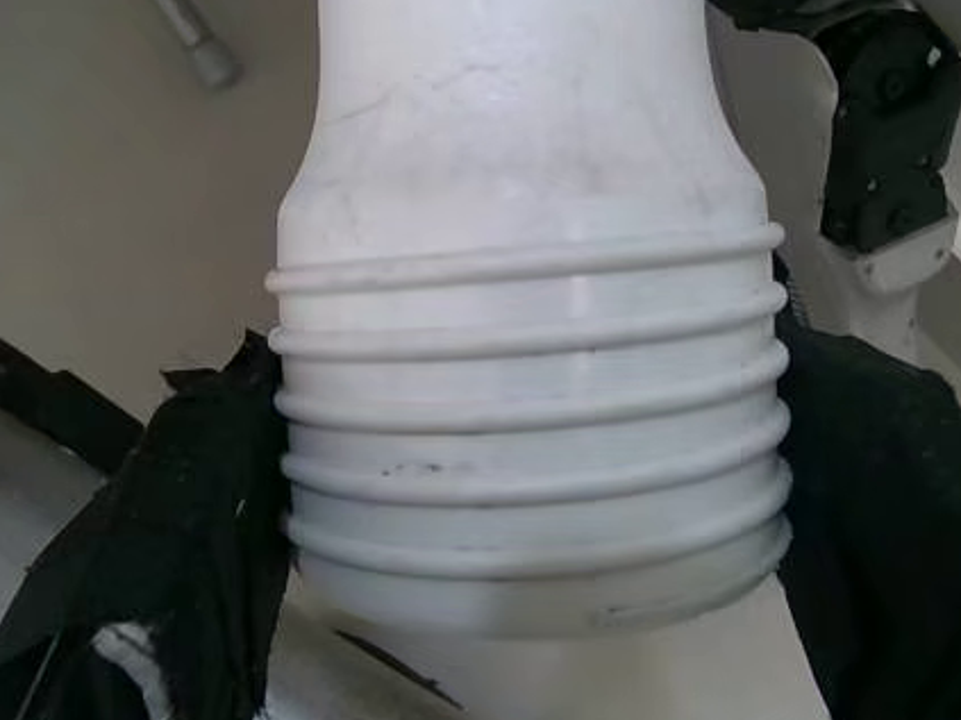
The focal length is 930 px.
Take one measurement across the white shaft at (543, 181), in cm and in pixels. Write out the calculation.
Real span ≈ 4.4 cm
Opposite edges: (292, 190), (753, 174)
Span in pixels = √((753 − 292)² + (190 − 174)²) = 461 px
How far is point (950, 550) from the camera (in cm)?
6.6
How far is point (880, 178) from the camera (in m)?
0.363
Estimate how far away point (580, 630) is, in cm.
7.4
